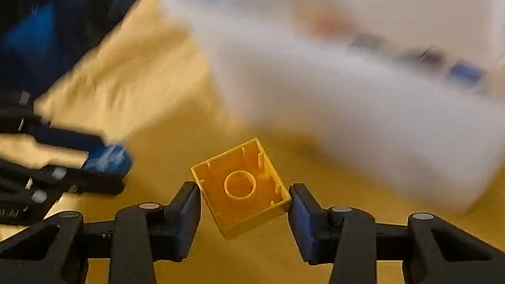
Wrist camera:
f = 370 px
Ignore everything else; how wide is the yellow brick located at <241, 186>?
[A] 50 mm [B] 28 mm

[B] 28 mm

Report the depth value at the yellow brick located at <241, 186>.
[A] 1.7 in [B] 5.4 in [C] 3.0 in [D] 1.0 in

[B] 5.4 in

